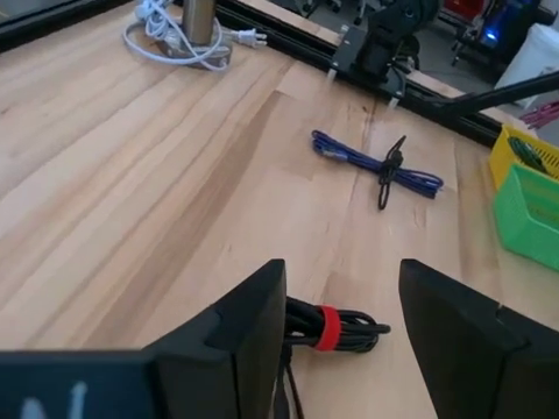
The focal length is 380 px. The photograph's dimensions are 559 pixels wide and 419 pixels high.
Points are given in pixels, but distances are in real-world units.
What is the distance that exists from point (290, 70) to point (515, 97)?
34.0cm

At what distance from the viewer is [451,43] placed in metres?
3.865

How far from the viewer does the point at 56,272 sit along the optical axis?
0.268 m

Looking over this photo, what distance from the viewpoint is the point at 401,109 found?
1.944 feet

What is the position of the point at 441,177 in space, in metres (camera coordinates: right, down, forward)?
(0.220, -0.043, 0.492)

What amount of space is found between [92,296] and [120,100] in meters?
0.229

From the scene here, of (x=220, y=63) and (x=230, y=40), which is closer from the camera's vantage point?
(x=220, y=63)

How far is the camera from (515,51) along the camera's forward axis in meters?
3.420

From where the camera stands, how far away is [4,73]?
38.6 cm

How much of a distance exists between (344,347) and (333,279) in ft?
0.234

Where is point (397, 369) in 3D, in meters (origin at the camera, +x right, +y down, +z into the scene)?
(0.092, 0.125, 0.285)

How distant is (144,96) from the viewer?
425 mm

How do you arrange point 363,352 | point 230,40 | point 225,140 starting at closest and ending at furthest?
1. point 363,352
2. point 225,140
3. point 230,40

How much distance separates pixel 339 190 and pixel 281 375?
219 millimetres

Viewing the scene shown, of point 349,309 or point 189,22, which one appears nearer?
point 349,309

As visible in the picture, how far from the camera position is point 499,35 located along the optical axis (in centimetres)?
342.1

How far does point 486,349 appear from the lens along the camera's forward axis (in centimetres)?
6.1
